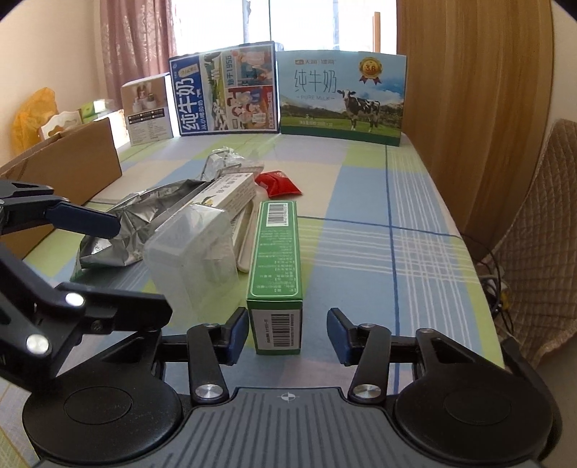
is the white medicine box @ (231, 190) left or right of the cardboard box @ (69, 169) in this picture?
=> right
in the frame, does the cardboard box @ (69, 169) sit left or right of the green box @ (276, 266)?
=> left
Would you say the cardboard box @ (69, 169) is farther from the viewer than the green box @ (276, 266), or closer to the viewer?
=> farther
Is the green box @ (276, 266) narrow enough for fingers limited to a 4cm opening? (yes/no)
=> yes
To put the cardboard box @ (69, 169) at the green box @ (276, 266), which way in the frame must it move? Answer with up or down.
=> down
